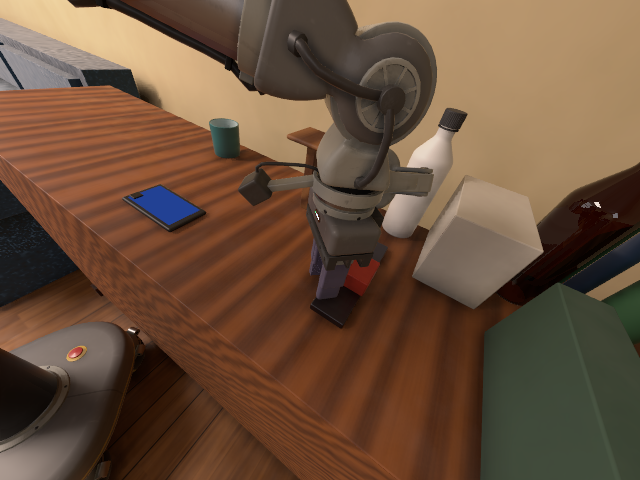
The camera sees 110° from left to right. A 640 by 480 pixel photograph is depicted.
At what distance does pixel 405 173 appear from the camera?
0.733 feet

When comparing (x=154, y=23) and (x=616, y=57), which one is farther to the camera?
(x=616, y=57)

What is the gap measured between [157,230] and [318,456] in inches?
16.90

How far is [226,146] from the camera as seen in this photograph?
0.541 metres

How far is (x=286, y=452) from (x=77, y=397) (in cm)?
61.8

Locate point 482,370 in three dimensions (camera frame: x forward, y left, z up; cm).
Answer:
(27.8, -20.1, -16.1)

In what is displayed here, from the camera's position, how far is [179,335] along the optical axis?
0.442 metres

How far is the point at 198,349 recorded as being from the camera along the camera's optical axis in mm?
408

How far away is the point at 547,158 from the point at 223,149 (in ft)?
2.463

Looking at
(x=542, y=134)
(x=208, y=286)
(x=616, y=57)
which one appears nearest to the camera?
(x=208, y=286)

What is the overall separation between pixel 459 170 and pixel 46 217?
109.8 cm

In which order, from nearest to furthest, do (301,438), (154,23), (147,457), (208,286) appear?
(154,23) < (208,286) < (301,438) < (147,457)

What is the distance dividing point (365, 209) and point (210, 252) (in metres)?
0.254

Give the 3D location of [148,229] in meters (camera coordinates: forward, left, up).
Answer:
(0.357, 0.272, 0.017)

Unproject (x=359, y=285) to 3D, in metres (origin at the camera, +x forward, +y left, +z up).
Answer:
(0.302, -0.053, -0.061)

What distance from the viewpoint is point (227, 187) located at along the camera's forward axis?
476 millimetres

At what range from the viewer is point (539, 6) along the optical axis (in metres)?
0.411

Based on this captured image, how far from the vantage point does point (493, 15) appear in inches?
17.47

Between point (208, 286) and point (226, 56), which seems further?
point (208, 286)

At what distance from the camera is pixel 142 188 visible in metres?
0.429

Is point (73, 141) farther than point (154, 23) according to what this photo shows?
Yes

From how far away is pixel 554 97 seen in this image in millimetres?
458

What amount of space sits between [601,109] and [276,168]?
67.2 cm
